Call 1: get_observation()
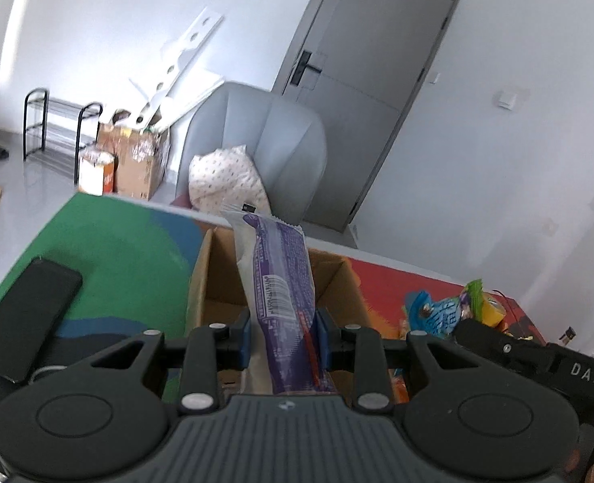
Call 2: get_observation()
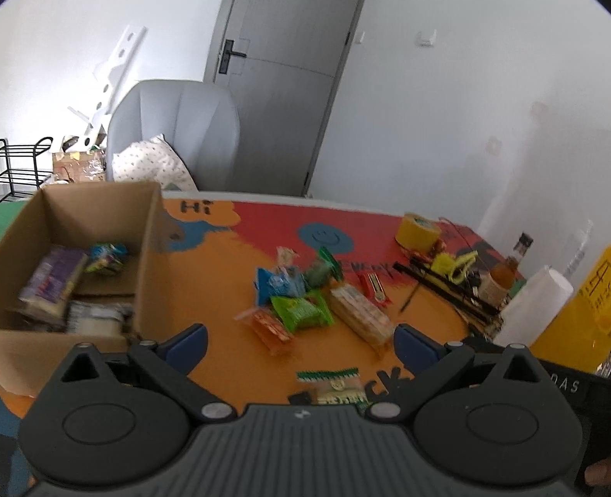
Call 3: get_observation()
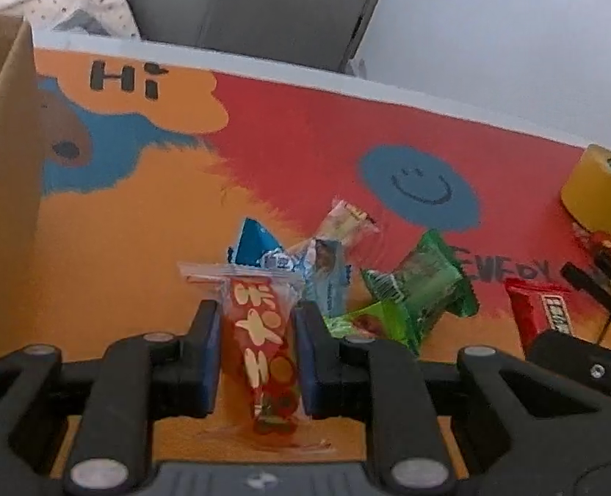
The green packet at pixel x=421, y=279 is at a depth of 263 millimeters.
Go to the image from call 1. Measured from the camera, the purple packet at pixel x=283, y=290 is 136 millimeters away.
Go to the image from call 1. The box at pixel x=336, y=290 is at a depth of 338 millimeters.
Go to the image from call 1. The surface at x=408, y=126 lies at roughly 1754 millimeters from the camera.
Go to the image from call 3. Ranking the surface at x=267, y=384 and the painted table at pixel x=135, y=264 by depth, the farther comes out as the painted table at pixel x=135, y=264.
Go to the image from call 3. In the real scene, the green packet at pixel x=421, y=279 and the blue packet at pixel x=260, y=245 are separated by 81 millimeters, point to point.
